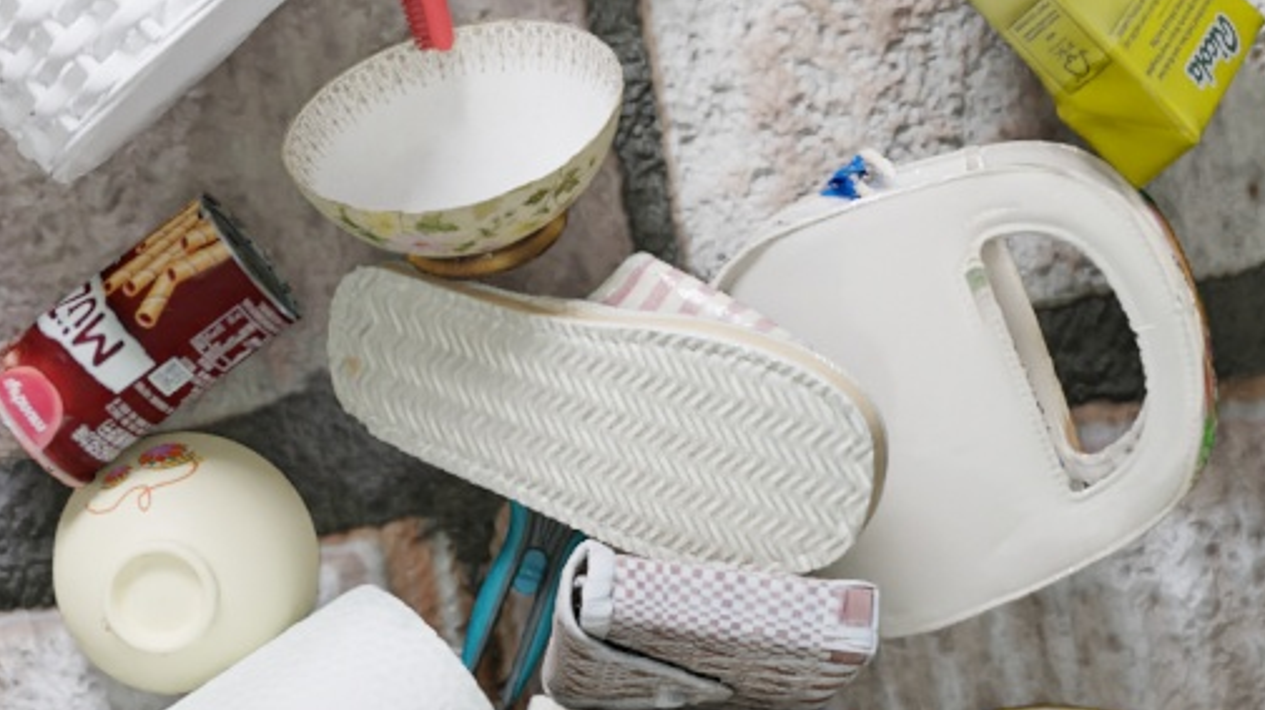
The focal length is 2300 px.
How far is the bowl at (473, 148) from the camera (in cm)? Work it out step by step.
Endpoints: (282, 142), (613, 142)
Real size ≈ 13.7 cm
Size in the image = 613 − 282 = 331 px
Depth = focal length × real size / size in the image = 2300 × 13.7 / 331 = 95.2 cm
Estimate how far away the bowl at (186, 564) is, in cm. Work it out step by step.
Endpoints: (69, 635), (293, 484)
Real size ≈ 11.7 cm
Size in the image = √((293 − 69)² + (635 − 484)²) = 270 px
Depth = focal length × real size / size in the image = 2300 × 11.7 / 270 = 99.7 cm
